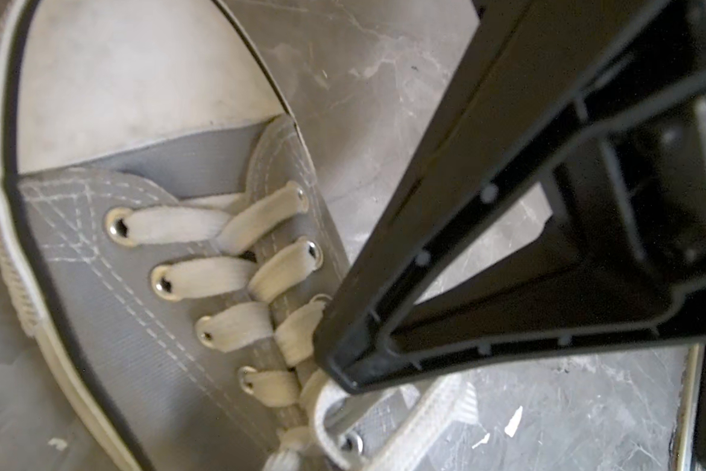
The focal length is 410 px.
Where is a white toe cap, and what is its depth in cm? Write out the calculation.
Location: (141, 69)
Edges: (20, 75), (234, 26)
Size in pixels = √((234 - 20)² + (75 - 26)²) = 220 px
Real size ≈ 5.5 cm
Depth = focal length × real size / size in pixels = 410 × 5.5 / 220 = 10.2 cm
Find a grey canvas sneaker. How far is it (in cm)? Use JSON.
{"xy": [170, 252], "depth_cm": 10.1}
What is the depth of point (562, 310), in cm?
8.2
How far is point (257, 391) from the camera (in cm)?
10.5
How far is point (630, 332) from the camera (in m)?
0.078
